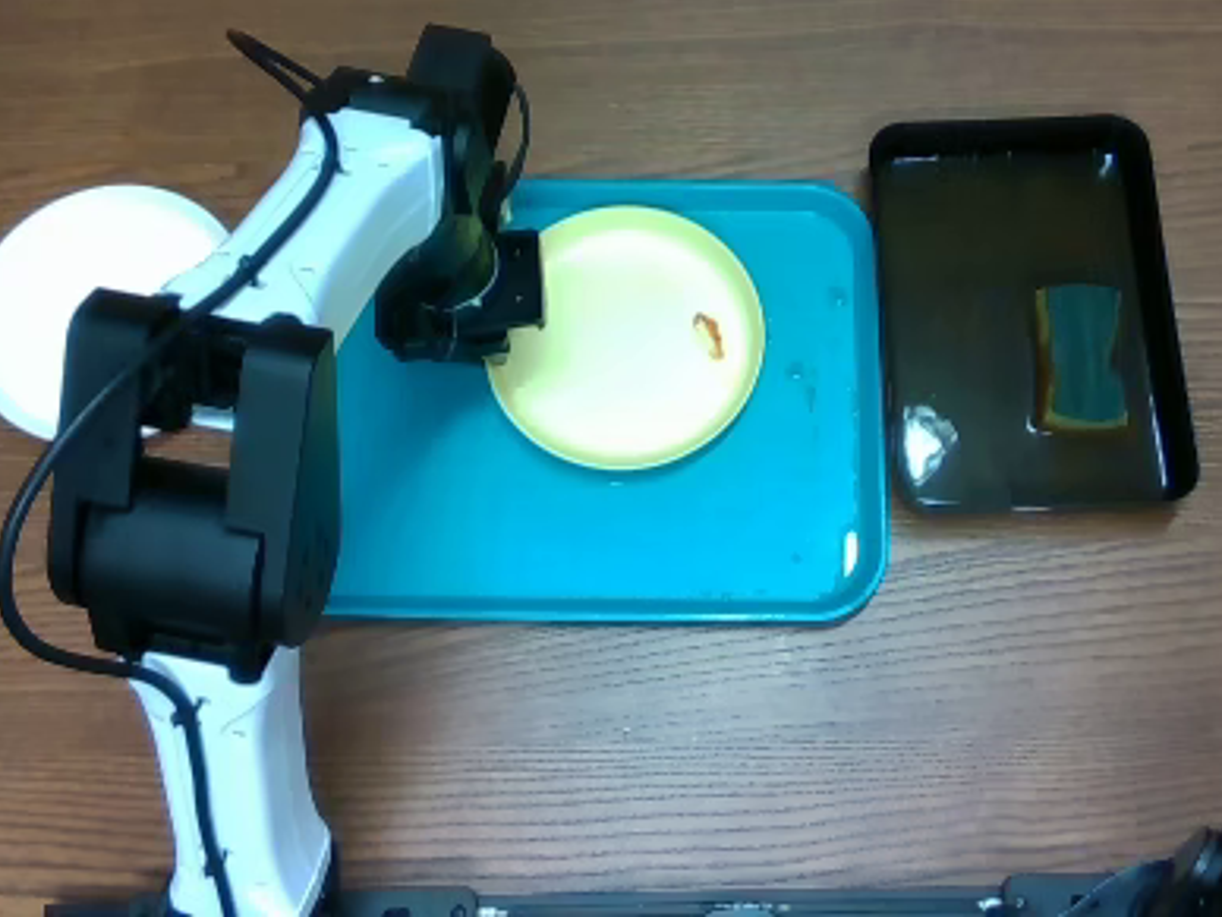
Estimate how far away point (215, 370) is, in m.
0.54
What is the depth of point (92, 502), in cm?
53.0
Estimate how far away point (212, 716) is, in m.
0.57
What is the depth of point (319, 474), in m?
0.53
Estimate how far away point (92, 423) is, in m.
0.52
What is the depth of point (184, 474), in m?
0.54
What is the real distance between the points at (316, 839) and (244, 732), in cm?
13.6
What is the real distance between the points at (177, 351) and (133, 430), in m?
0.04
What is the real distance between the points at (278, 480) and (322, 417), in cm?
2.8
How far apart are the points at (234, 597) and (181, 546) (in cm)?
2.7
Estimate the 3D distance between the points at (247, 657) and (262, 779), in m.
0.10
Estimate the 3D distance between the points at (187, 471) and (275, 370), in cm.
6.5
